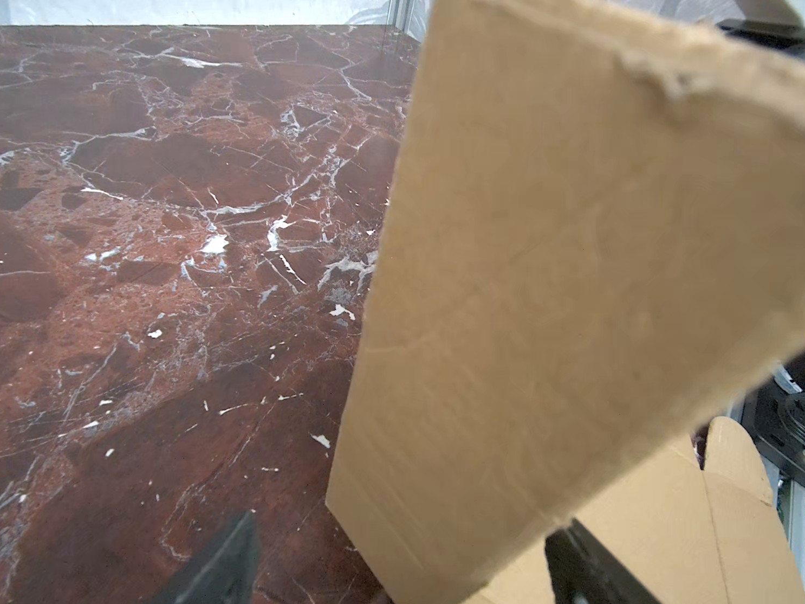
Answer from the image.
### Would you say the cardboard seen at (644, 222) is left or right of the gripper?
right

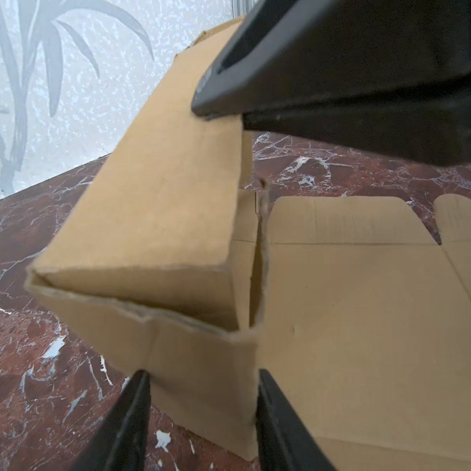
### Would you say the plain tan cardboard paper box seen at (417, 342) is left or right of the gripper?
right

